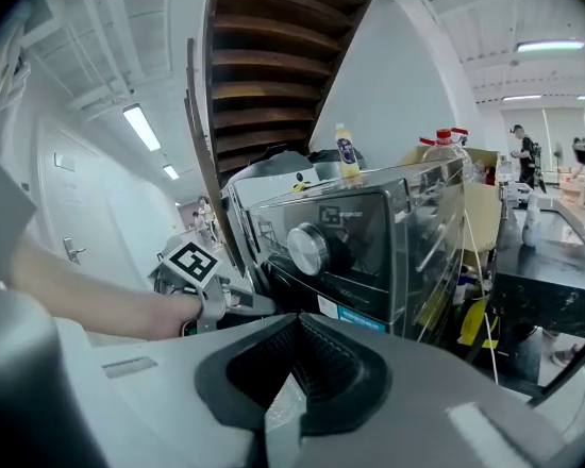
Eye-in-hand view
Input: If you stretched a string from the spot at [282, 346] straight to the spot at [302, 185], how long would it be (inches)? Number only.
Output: 22.3
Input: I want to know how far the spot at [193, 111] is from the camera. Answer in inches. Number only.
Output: 54.9
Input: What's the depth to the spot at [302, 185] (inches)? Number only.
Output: 23.3
